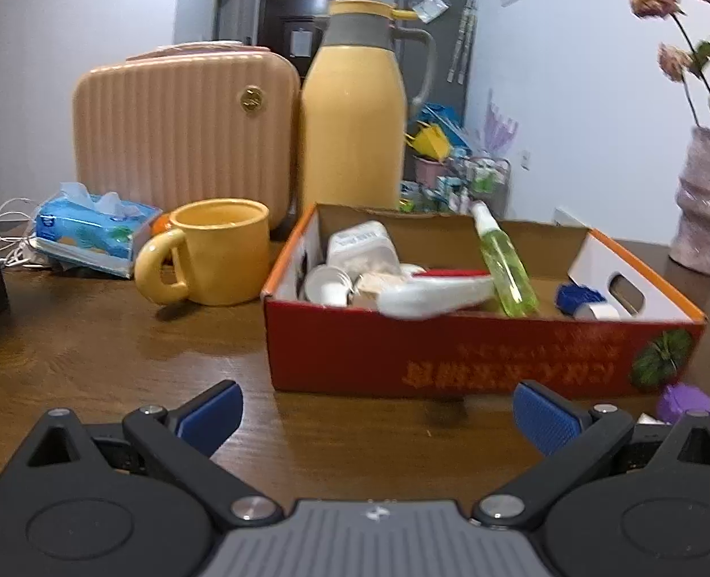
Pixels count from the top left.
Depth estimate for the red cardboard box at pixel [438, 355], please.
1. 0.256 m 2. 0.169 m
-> 1. 0.256 m
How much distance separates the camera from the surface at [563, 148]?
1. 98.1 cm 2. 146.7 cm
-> 2. 146.7 cm
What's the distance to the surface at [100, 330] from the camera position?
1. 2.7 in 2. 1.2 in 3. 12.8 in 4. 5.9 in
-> 3. 12.8 in
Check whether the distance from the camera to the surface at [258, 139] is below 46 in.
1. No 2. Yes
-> 2. Yes
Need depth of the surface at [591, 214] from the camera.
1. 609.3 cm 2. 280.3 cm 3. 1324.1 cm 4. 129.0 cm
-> 4. 129.0 cm
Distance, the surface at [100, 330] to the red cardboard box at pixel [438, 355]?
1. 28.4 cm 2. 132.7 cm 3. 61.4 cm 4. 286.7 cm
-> 1. 28.4 cm
